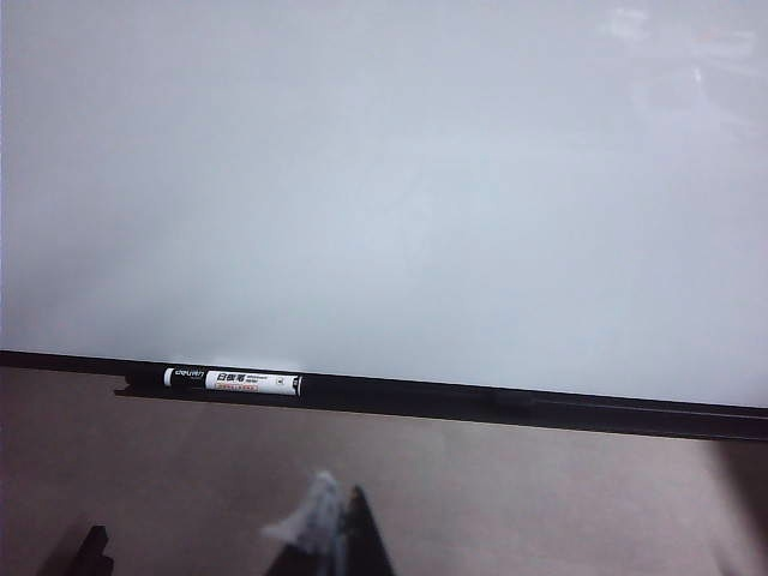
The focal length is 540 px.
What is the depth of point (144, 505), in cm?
117.6
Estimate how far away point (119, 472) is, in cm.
125.3
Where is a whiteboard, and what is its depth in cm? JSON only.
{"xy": [489, 192], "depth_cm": 37.2}
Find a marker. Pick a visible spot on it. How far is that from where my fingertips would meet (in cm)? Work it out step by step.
Where the fingertips would meet: pixel (340, 507), depth ≈ 9.5 cm
Marker: pixel (228, 381), depth ≈ 44.0 cm
Ahead = object depth - fingertip depth = 44.0 - 9.5 = 34.5 cm
Right of the fingertips ≈ -12.4 cm
Down from the fingertips ≈ 3.6 cm
Straight-line distance = √(ahead² + right² + down²) = √(34.5² + (-12.4)² + 3.6²) = 36.8 cm
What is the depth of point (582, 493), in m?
1.251
